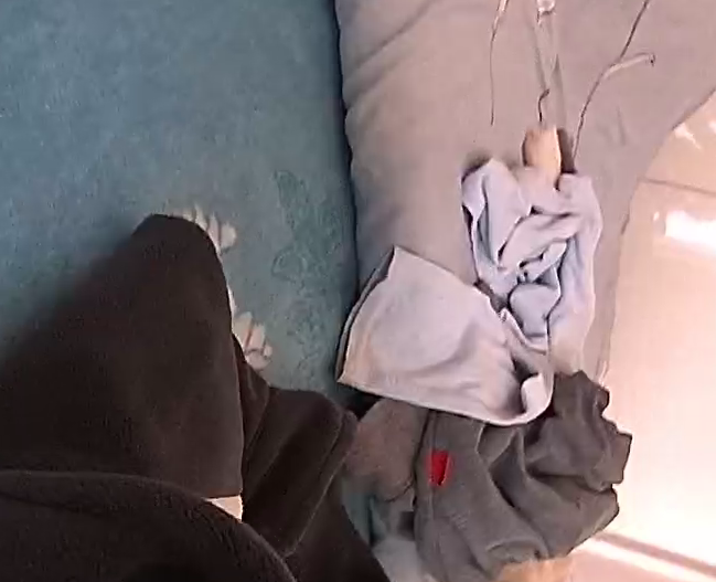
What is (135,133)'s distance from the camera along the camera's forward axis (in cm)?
24.1

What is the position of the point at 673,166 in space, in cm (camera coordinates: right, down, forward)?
(72.7, -33.3, 144.2)

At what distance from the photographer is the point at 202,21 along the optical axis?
0.266 meters

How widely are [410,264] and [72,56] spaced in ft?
0.682

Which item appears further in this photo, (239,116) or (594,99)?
(594,99)

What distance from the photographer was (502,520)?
15.24 inches

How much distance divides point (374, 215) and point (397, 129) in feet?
0.157

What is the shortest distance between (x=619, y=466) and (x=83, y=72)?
457mm

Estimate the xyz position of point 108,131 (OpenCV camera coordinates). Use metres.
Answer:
(-0.085, -0.061, 0.229)

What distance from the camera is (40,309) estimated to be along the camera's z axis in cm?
20.8

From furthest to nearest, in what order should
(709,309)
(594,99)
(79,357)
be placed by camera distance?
(709,309) → (594,99) → (79,357)

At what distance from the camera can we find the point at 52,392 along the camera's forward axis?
174 mm

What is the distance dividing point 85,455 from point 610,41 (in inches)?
29.03

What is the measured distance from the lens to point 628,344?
63.45 inches

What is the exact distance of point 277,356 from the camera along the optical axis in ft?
1.118

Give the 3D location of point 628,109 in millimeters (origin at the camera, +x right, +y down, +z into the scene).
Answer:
(353, -256, 821)

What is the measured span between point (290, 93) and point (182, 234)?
0.445 ft

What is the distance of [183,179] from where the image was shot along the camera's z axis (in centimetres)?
26.8

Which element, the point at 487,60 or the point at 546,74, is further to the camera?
the point at 546,74

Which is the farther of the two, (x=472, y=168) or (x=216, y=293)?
(x=472, y=168)

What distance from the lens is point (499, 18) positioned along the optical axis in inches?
17.68

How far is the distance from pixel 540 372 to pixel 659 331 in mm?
1281

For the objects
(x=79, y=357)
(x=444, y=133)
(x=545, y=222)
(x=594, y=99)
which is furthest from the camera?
(x=594, y=99)
